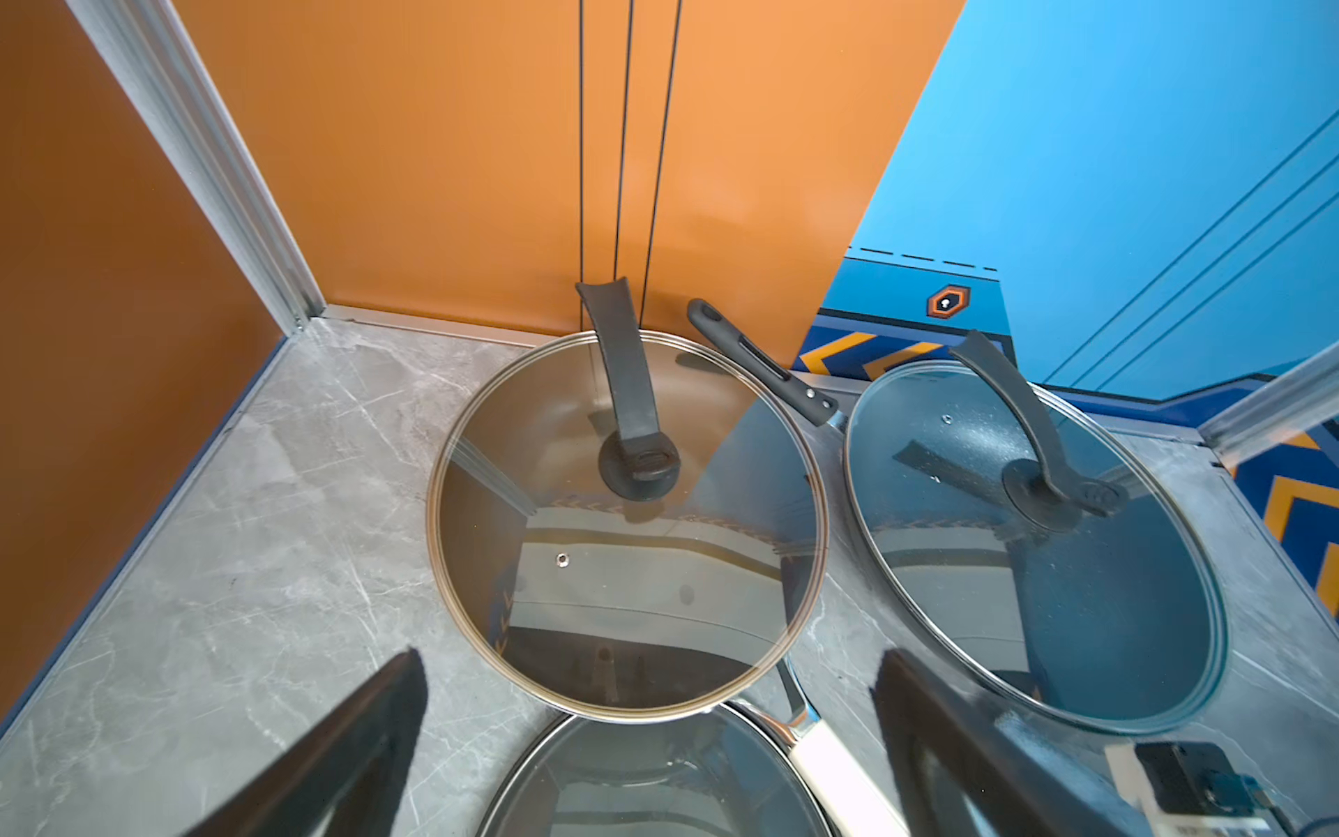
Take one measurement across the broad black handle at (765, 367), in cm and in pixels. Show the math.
Physical size ≈ 16.6 cm
Opposite edges: (687, 307), (830, 417)
Apparent size = sqrt((830 - 687)^2 + (417 - 307)^2) = 180 px
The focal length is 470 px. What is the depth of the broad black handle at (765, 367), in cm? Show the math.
Distance from the camera = focal length * physical size / apparent size = 470 * 16.6 / 180 = 43.3 cm
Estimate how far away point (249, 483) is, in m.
0.427
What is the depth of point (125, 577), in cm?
37.2
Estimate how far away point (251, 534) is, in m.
0.402
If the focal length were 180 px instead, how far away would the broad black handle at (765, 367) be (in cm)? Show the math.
Distance from the camera = focal length * physical size / apparent size = 180 * 16.6 / 180 = 16.6 cm
